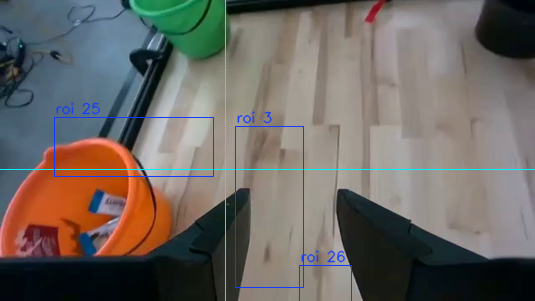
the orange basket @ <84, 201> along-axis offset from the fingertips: 233mm
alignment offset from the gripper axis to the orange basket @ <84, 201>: 272mm left; 136mm down
